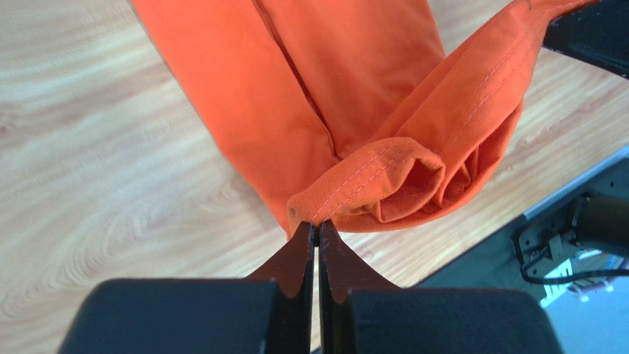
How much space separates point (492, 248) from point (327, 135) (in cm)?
22.9

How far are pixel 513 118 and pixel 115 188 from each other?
24.9cm

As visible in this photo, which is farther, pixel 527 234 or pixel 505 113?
pixel 527 234

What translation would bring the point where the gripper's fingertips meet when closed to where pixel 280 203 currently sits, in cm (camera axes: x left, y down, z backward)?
(2.8, -0.1, -9.5)

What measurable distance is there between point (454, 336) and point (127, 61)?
0.25 metres

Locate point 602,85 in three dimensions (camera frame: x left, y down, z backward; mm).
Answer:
(-323, -107, -360)

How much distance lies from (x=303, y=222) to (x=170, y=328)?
99mm

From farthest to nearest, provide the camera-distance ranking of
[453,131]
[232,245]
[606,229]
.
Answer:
[606,229] → [232,245] → [453,131]

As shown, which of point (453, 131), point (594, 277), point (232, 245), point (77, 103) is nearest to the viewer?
point (453, 131)

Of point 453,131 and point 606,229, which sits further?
point 606,229

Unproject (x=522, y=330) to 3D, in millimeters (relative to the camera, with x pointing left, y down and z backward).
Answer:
(-19, 14, -30)

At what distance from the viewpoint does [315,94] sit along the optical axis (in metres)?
0.25

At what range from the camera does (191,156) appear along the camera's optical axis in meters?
0.23

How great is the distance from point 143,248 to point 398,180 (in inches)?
7.74

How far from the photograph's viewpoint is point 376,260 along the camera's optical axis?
0.30 metres

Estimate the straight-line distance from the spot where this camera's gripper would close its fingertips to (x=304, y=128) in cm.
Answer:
11.4

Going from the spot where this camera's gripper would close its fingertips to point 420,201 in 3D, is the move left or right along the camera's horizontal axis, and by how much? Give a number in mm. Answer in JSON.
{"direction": "right", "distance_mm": 47}

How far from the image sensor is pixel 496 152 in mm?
157

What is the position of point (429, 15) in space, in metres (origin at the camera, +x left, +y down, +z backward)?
(-0.095, -0.142, -0.274)

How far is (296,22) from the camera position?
0.23 metres

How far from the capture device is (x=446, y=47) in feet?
0.94

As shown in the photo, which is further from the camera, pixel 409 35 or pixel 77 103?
pixel 409 35

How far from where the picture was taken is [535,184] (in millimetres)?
350

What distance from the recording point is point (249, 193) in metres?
0.25

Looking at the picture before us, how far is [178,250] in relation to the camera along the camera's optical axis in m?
0.24

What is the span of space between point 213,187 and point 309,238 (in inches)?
6.07

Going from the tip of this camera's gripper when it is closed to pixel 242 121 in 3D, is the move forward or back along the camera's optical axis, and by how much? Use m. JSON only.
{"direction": "forward", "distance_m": 0.084}
